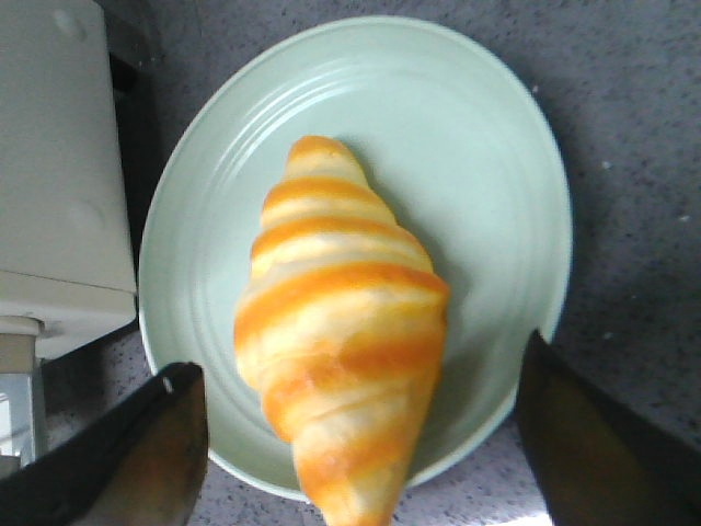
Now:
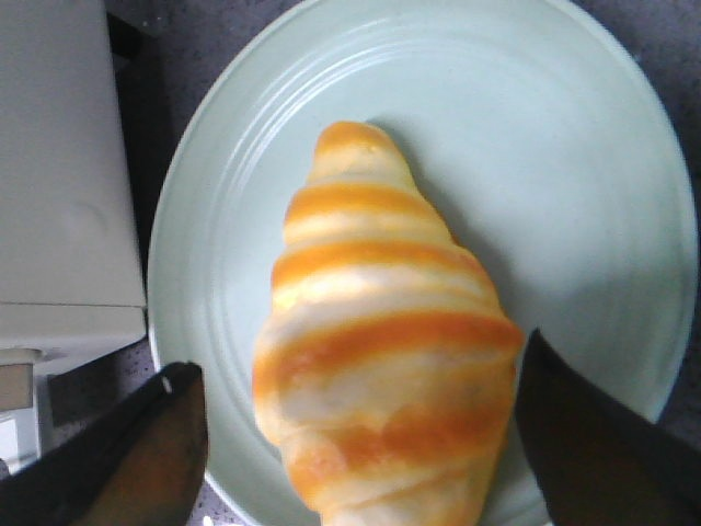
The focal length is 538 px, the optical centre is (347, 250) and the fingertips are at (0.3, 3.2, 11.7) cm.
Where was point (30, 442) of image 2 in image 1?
[23, 419]
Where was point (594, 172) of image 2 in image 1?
[504, 174]
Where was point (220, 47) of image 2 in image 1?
[207, 82]
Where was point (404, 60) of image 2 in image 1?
[360, 91]
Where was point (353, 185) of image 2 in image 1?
[317, 179]
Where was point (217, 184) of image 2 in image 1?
[202, 191]
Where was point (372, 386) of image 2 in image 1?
[331, 319]
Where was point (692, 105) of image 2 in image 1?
[574, 123]
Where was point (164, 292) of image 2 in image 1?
[154, 281]
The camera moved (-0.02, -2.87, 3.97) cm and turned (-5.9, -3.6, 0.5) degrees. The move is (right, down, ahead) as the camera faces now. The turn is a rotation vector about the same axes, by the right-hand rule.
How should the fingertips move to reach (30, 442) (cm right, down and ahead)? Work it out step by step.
Match in image 1: (23, 419)
Lens distortion: small
With the camera's turn undone = (23, 419) rotated by (5.9, 3.6, -0.5) degrees = (76, 358)
Disparity in y = 358 − 442 = -84 px
Pixels from centre = 358 − 250 = 108 px
Depth = (focal length × move down − pixels from centre × move ahead) ÷ disparity = (538 × (-2.87) − 108 × 3.97) ÷ (-84) = (-1544.06 − 428.76) ÷ (-84) = -1972.82 ÷ (-84) = 23.5 cm
Right of the camera ≈ -13.7 cm
Down from the camera ≈ 8.3 cm
From the fingertips = (right, down, depth) − fingertips = (-13.7, 8.3, 23.5) − (0.3, 3.2, 11.7) = (-14.0, 5.1, 11.8) cm
Between the fingers? no
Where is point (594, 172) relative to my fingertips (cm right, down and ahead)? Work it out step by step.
Match in image 1: (504, 174)
Lens distortion: small
With the camera's turn undone = (504, 174) rotated by (5.9, 3.6, -0.5) degrees = (544, 113)
Disparity in y = 113 − 172 = -59 px
Pixels from centre = 113 − 250 = -137 px
Depth = (focal length × move down − pixels from centre × move ahead) ÷ disparity = (538 × (-2.87) − (-137) × 3.97) ÷ (-59) = (-1544.06 − (-543.89)) ÷ (-59) = -1000.17 ÷ (-59) = 17.0 cm
Right of the camera = (x − centre x) × depth ÷ focal length = (594 − 347) × 17.0 ÷ 538 = 7.8 cm
Down from the camera = (y − centre y) × depth ÷ focal length = (172 − 250) × 17.0 ÷ 538 = -2.5 cm
From the fingertips = (right, down, depth) − fingertips = (7.8, -2.5, 17.0) − (0.3, 3.2, 11.7) = (7.5, -5.7, 5.3) cm
Between the fingers? no
